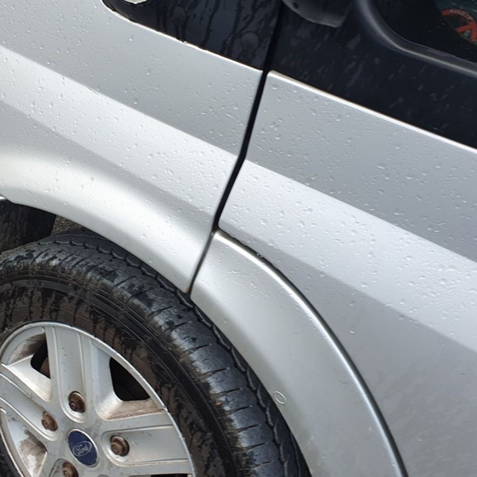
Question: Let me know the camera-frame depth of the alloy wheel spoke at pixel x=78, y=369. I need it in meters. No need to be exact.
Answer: About 1.89 m.

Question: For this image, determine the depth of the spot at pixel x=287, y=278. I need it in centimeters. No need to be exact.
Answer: About 158 cm.

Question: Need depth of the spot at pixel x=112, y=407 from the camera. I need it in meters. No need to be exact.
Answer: About 1.87 m.

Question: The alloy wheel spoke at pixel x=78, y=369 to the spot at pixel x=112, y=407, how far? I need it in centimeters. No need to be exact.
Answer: About 8 cm.

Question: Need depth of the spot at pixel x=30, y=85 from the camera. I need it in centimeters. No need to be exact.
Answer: About 179 cm.

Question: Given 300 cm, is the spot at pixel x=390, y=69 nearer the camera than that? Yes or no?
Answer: Yes.

